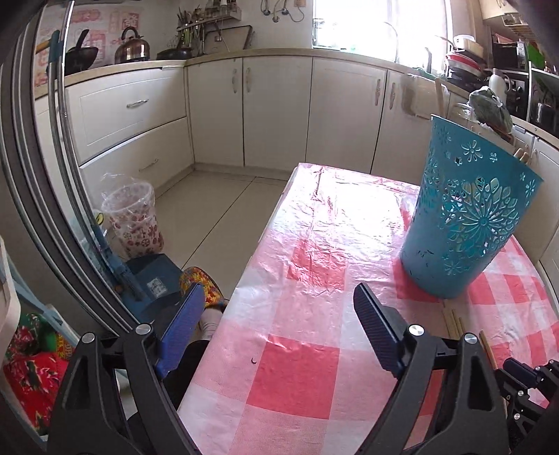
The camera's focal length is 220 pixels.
Operator: What's nearer the camera in this picture, the spot at pixel (384,57) or the spot at pixel (280,286)?
Robot: the spot at pixel (280,286)
Operator: Guess how far the spot at pixel (421,195) is from the lens.
Robot: 6.9 inches
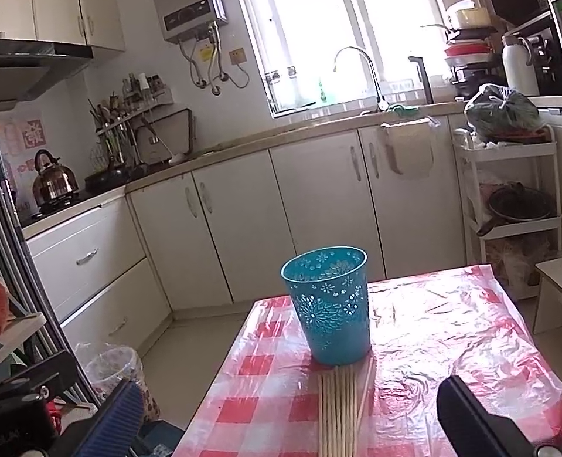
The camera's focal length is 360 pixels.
Operator: What's nearer the camera in this picture, the spot at pixel (230,149) or the spot at pixel (217,290)?
Robot: the spot at pixel (230,149)
Operator: Guess how far the spot at pixel (232,268) is from the lens.
Robot: 66.6 inches
